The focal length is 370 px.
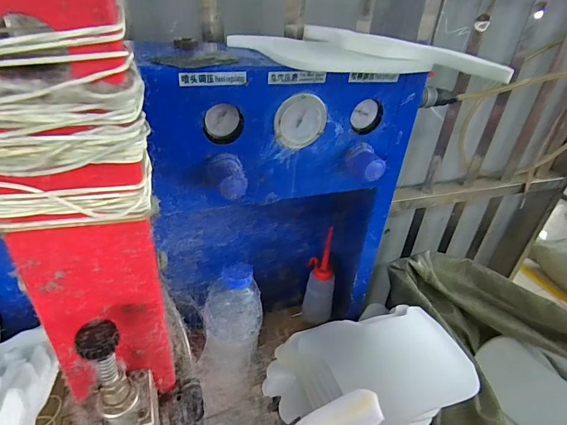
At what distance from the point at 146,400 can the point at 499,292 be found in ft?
1.88

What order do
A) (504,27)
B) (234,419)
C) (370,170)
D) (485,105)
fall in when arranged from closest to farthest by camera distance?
(370,170) < (234,419) < (504,27) < (485,105)

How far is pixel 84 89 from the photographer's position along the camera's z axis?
12.9cm

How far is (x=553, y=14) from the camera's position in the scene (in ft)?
2.11

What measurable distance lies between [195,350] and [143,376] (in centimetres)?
39.4

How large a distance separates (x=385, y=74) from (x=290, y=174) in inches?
5.79

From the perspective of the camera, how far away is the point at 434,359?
1.616ft

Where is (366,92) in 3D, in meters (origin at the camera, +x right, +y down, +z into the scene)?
(0.091, -0.131, 0.407)

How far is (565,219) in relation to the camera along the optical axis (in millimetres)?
2222

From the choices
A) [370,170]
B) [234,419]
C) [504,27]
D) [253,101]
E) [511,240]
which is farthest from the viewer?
[511,240]

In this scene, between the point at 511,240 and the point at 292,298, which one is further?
the point at 511,240

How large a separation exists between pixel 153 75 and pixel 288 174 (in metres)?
0.17

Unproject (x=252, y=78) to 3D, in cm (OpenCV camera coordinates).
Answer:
(-2.9, -12.6, 34.9)

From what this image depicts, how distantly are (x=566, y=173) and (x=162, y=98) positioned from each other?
870 mm

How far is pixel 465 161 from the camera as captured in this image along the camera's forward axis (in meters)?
0.73

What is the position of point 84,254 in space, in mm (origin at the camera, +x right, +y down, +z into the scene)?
(-91, 19, 170)

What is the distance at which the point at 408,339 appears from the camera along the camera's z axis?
50.1 cm

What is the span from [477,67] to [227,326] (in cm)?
43.4

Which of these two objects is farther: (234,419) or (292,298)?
(292,298)

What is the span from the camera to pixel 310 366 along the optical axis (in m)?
0.49

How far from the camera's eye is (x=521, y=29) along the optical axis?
596 millimetres

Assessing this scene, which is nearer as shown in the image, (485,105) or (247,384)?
(247,384)

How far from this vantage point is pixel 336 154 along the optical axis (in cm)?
43.1
